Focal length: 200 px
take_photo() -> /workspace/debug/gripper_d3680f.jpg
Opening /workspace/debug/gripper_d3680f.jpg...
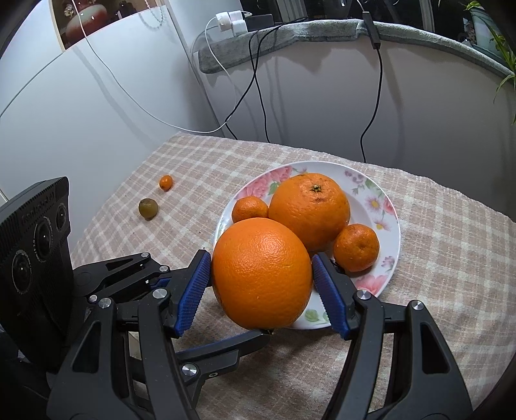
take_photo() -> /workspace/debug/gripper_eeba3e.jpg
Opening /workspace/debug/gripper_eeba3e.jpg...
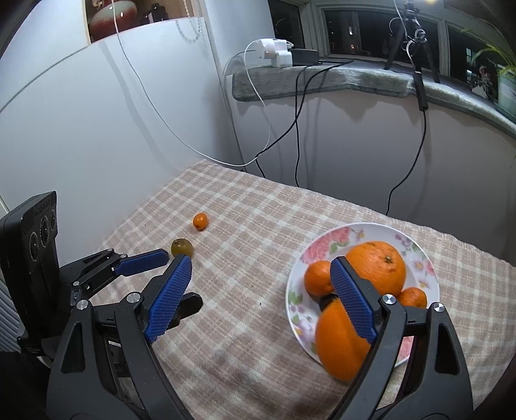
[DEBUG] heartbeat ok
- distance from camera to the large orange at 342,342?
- 10.1cm
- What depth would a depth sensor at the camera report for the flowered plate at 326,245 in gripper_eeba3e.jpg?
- 22.5cm
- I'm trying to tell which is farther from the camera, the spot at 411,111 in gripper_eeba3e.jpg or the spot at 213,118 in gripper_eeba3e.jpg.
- the spot at 213,118 in gripper_eeba3e.jpg
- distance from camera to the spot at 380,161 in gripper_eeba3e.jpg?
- 36.4cm
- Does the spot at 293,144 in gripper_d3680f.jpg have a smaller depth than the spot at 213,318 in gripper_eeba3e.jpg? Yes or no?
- no
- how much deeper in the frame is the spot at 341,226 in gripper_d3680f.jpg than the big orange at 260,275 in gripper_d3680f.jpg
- 6.0cm
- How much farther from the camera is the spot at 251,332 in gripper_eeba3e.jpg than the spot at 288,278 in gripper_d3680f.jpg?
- 9.2cm
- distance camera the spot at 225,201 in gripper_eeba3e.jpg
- 36.1cm
